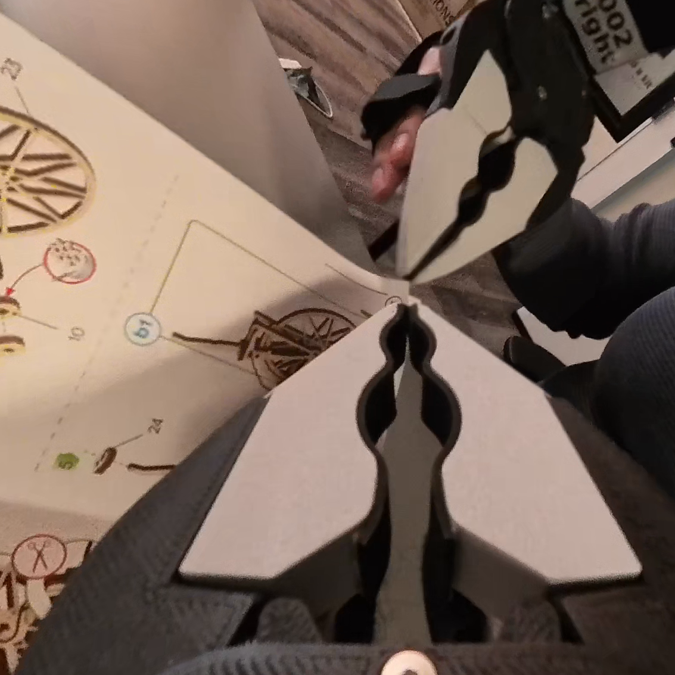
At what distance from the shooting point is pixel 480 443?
0.082 meters

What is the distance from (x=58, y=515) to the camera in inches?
4.60

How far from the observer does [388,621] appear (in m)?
0.150

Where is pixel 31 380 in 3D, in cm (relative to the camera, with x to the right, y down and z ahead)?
(-6.9, 1.1, 12.5)

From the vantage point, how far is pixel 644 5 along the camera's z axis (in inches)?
7.34

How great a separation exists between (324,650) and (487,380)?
0.200ft

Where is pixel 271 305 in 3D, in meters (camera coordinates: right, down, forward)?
(-0.018, -0.009, 0.151)

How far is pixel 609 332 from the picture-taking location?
414 millimetres

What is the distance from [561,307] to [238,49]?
0.313m

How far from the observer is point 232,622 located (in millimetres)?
61

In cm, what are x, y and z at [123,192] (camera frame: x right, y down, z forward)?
(-5.4, -3.7, 13.8)

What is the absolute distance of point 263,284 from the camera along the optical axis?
149 millimetres

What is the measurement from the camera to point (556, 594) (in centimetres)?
5.7

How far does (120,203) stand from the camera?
13.8 centimetres
